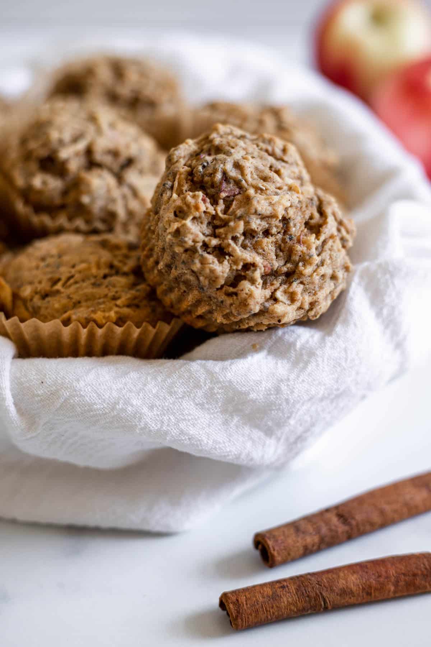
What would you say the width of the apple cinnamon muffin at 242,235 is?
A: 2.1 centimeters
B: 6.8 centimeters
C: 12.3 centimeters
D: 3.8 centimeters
B: 6.8 centimeters

